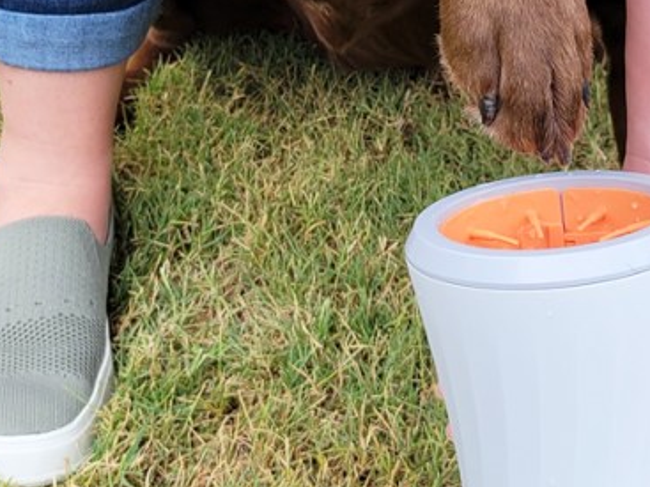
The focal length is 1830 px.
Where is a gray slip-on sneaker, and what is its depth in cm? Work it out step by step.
Pixel: (23, 347)
Edge pixels: (9, 482), (39, 218)
Span in the image = √((39 - 9)² + (482 - 218)²) = 266 px
Real span ≈ 14.1 cm
Depth = focal length × real span / span in the image = 1830 × 14.1 / 266 = 97.0 cm
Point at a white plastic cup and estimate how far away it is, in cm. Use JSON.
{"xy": [576, 394], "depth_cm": 70.5}
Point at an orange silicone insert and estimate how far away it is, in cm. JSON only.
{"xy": [553, 218], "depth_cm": 73.8}
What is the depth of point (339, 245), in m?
1.118
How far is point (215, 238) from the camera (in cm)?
113.5
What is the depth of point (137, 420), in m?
0.959
